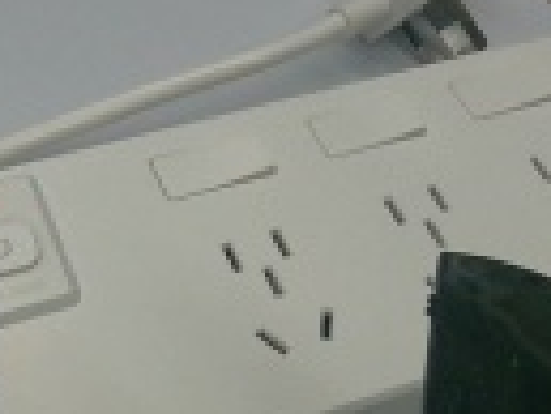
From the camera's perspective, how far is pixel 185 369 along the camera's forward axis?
0.197 meters

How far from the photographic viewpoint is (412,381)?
20.7 cm

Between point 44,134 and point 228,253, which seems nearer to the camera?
point 228,253

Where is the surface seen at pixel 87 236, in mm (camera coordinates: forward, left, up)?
(212, 44, -7)

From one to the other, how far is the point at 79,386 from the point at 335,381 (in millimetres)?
55

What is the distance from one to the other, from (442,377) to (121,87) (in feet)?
0.639

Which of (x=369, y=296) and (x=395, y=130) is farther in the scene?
(x=395, y=130)

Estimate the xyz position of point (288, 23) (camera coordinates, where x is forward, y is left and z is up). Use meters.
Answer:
(0.304, -0.003, 0.058)

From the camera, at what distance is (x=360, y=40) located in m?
0.305

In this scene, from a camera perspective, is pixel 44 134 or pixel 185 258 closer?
pixel 185 258

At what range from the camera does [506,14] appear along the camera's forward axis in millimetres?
320

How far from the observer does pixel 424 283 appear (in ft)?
0.728

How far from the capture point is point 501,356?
89 millimetres

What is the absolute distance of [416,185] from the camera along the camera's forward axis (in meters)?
0.239

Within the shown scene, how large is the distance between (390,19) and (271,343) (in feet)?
0.402

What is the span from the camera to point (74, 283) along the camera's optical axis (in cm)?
20.3

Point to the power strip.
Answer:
[416,288]
